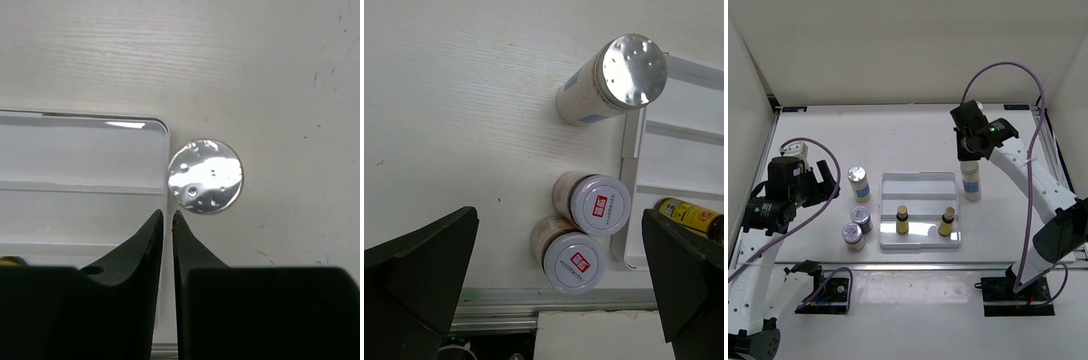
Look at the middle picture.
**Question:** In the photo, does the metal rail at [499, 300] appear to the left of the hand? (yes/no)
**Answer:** yes

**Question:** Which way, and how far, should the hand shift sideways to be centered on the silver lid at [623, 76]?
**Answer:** That's 4.7cm right.

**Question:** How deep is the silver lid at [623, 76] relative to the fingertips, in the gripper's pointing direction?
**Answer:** Looks like 12.7cm.

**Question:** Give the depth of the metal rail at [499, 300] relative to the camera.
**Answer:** Somewhere near 37.0cm.

